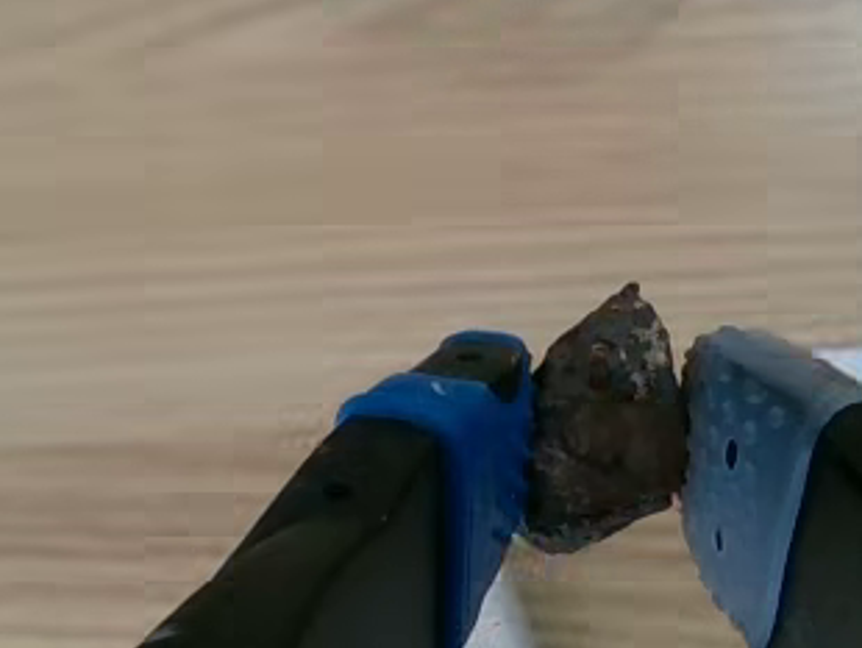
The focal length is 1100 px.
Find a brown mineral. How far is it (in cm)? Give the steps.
Position in the image: (604, 421)
Edges: (535, 414), (682, 424)
Span in the image = √((682 - 535)² + (424 - 414)²) = 147 px
Actual span ≈ 1.8 cm
Distance from the camera = focal length × actual span / span in the image = 1100 × 1.8 / 147 = 13.5 cm
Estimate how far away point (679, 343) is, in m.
0.199
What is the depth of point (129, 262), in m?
0.211
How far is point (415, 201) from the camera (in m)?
0.205
